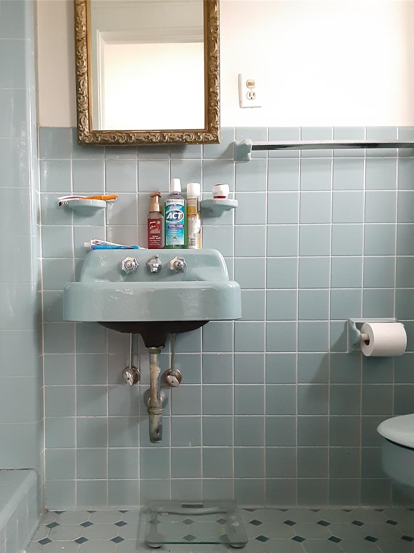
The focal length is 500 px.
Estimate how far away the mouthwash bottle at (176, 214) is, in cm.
164.8
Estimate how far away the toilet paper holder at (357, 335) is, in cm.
167.7
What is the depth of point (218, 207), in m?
1.63
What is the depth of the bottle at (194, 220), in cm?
166.4
